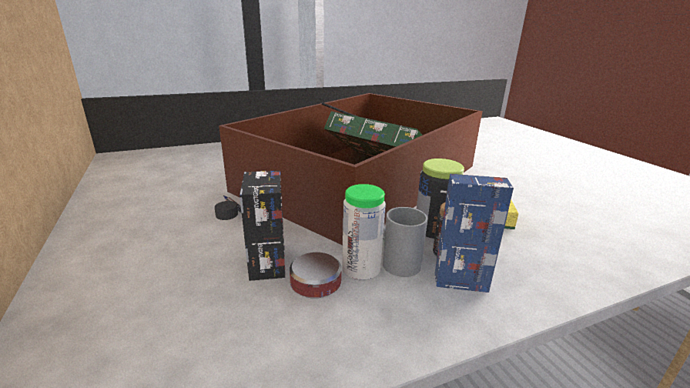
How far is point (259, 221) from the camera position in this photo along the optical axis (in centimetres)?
57.5

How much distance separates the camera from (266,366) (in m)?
0.468

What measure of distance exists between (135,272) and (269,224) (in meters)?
0.260

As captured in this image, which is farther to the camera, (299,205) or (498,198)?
(299,205)

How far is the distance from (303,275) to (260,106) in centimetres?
87.8

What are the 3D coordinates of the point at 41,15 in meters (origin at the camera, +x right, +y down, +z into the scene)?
(-0.724, -0.426, 0.884)

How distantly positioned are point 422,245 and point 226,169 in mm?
522

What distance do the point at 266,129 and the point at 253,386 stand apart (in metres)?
0.662

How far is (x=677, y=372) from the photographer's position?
1.270 m

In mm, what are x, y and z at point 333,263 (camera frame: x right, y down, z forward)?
(-20, 115, 610)

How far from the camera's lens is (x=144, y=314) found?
545 millimetres

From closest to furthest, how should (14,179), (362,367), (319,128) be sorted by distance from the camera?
(362,367)
(14,179)
(319,128)

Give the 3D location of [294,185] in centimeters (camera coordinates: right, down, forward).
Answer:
(-10.3, -1.8, 75.6)

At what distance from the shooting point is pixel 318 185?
0.711 metres

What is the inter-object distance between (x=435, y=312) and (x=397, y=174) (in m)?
0.302

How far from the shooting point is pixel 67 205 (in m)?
0.850

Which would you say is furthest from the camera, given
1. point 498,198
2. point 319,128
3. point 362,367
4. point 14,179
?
point 319,128

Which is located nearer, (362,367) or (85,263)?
(362,367)

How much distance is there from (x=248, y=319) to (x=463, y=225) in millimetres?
348

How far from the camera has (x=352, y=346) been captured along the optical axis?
499 millimetres

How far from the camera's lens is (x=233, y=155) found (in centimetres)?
86.1

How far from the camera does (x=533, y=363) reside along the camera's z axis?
148.1cm
